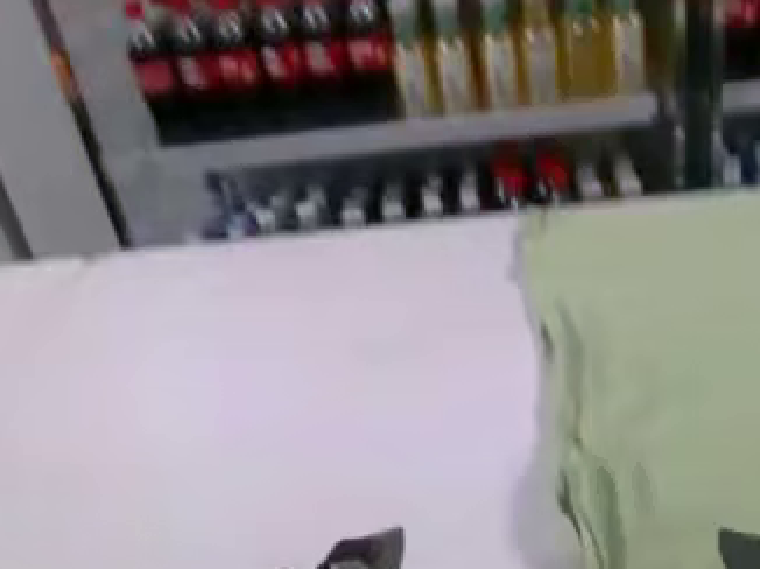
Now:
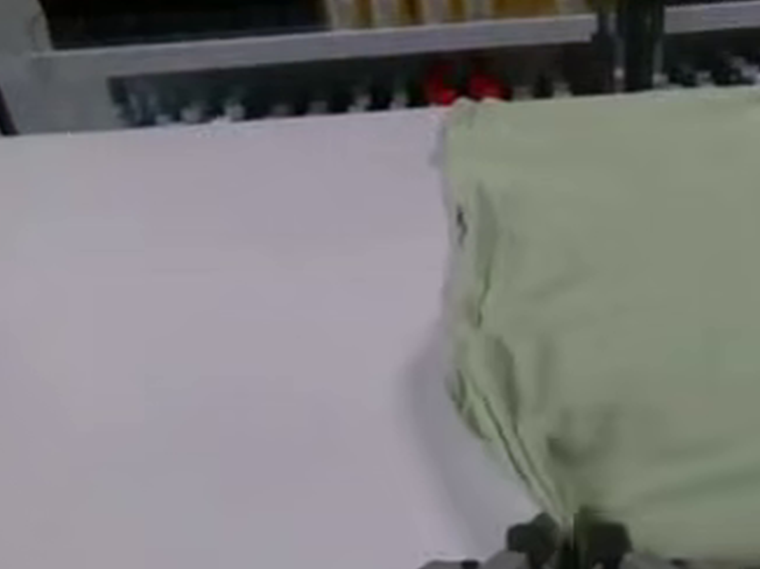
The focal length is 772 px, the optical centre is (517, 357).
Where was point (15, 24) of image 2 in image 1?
[128, 127]
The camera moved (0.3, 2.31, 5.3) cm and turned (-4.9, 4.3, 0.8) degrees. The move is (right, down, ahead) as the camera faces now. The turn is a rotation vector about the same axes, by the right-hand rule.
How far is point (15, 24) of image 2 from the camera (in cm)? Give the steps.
In image 1: (128, 127)
Lens distortion: too large to triangulate
Depth by eye ~ 115.1 cm
